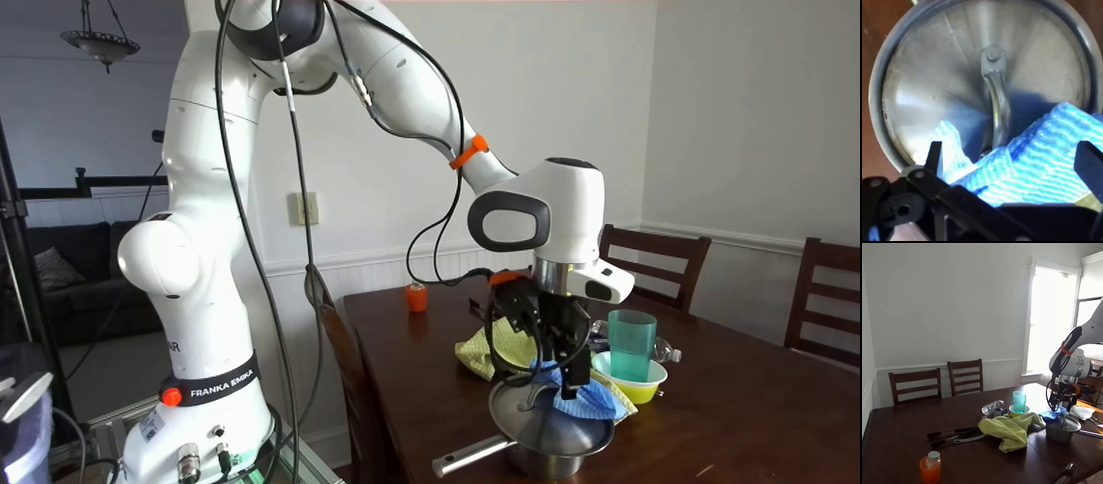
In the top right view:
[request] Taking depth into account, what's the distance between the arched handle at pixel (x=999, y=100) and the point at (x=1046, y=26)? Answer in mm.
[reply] Approx. 67 mm.
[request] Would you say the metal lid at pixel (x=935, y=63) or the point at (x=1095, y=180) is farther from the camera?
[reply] The metal lid at pixel (x=935, y=63).
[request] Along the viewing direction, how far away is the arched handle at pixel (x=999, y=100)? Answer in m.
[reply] Approx. 0.169 m.
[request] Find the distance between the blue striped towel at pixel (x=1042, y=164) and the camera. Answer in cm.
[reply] Approx. 16.7 cm.
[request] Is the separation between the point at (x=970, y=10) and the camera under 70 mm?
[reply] No.
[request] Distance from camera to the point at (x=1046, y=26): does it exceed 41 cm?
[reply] No.
